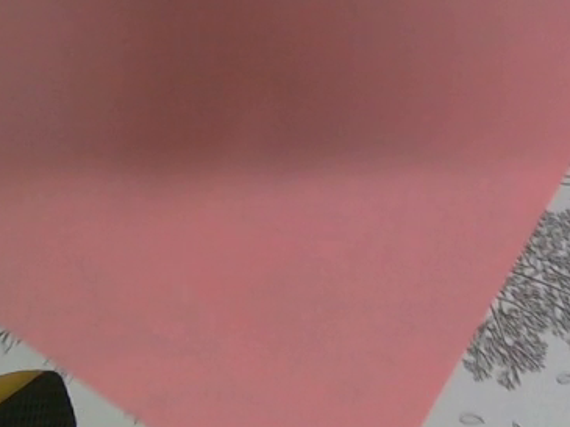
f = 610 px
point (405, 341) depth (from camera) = 18.4 centimetres
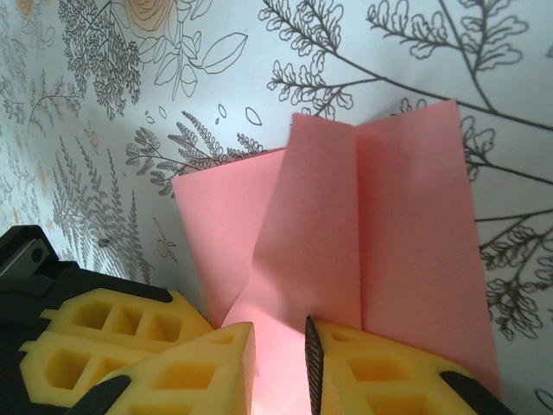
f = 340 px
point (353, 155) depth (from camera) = 7.2 centimetres
